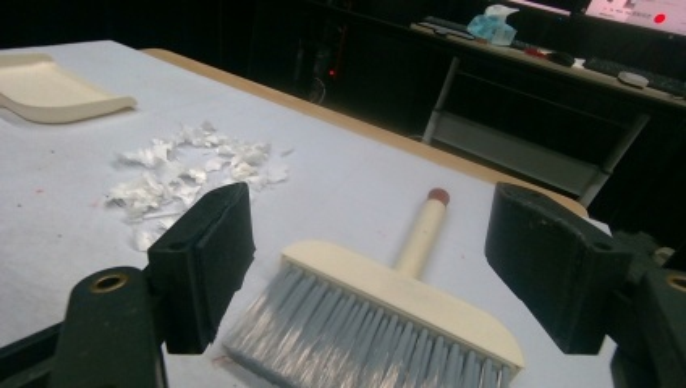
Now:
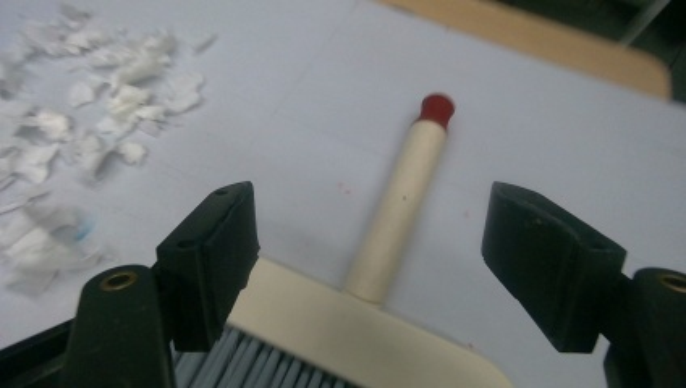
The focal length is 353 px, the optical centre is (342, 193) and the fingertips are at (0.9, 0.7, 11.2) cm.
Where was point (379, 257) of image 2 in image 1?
[413, 257]
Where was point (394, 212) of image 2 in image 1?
[419, 237]
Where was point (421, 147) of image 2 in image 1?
[432, 210]
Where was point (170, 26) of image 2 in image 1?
[267, 140]
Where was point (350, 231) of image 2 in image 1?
[389, 252]
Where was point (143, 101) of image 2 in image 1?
[253, 172]
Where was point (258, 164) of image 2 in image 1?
[325, 215]
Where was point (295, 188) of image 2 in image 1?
[349, 229]
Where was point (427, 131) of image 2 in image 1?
[435, 203]
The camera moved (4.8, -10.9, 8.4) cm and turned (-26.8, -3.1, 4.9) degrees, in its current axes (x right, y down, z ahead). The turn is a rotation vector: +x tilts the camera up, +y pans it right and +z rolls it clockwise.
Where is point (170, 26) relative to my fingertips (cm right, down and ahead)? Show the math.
In image 1: (267, 140)
Lens distortion: small
Corrected for the turn = (267, 140) rotated by (26.8, 3.1, -4.9) degrees = (261, -47)
Shift in x = 261 - 170 = 91 px
Pixels from centre = 261 - 342 = -81 px
Depth = (focal length × move right - pixels from centre × move ahead) / shift = (353 × 4.8 - (-81) × 8.4) / 91 = (1694.4 - (-680.4)) / 91 = 2374.8 / 91 = 26.1 cm
Right of the camera ≈ -12.8 cm
Down from the camera ≈ -12.5 cm
From the fingertips = (right, down, depth) - fingertips = (-12.8, -12.5, 26.1) - (0.9, 0.7, 11.2) = (-13.7, -13.2, 14.9) cm
Would closing now pinch that exact spot? no
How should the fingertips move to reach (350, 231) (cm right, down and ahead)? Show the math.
In image 1: (389, 252)
Lens distortion: small
Corrected for the turn = (389, 252) rotated by (26.8, 3.1, -4.9) degrees = (409, 77)
Shift in y = 77 - 231 = -154 px
Pixels from centre = 77 - 193 = -116 px
Depth = (focal length × move down - pixels from centre × move ahead) / shift = (353 × (-10.9) - (-116) × 8.4) / (-154) = (-3847.7 - (-974.4)) / (-154) = -2873.3 / (-154) = 18.7 cm
Right of the camera = (x - centre x) × depth / focal length = (350 - 342) × 18.7 / 353 = 0.4 cm
Down from the camera = (y - centre y) × depth / focal length = (231 - 193) × 18.7 / 353 = 2.0 cm
From the fingertips = (right, down, depth) - fingertips = (0.4, 2.0, 18.7) - (0.9, 0.7, 11.2) = (-0.5, 1.3, 7.5) cm
Would closing now pinch that exact spot? no
